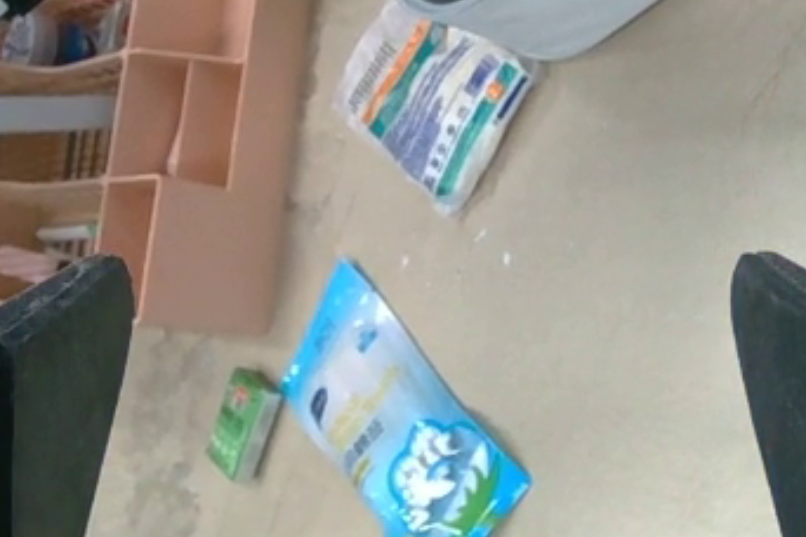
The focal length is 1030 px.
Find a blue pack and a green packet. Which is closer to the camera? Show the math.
Blue pack: pixel (439, 481), depth ≈ 48.5 cm
Green packet: pixel (250, 399), depth ≈ 59.8 cm
Depths: 48.5 < 59.8
Closer: blue pack
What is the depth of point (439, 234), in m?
0.538
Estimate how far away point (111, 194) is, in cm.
61.6
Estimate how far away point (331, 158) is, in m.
0.612
